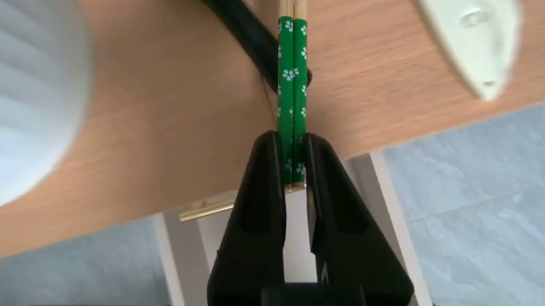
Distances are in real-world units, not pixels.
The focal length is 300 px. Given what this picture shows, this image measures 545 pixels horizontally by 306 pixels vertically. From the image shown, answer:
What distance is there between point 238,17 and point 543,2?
17.7 centimetres

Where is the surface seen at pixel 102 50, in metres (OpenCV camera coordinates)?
(-0.110, -0.066, 0.190)

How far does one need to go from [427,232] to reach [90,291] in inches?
42.25

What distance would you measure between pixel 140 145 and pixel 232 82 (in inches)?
2.67

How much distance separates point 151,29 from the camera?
0.190 metres

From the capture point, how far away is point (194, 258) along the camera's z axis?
1.668ft

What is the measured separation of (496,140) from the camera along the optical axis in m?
0.876

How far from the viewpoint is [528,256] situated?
2.751 ft

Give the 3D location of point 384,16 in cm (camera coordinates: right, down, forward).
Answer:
(6.7, -8.1, 17.6)

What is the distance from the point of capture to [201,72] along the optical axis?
184 millimetres

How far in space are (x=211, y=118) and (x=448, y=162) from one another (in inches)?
35.27

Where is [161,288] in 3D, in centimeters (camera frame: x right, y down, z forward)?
(-35.4, 43.0, 94.5)

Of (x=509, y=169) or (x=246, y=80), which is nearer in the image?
(x=246, y=80)

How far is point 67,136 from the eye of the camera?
172 mm

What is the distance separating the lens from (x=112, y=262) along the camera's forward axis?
38.29 inches

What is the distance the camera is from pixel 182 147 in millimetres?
180

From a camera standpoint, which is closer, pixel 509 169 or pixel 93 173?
pixel 93 173

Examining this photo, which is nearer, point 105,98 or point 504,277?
point 105,98

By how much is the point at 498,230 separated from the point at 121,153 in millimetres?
1011

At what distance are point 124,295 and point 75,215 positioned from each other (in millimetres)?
954

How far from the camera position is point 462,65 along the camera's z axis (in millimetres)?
162
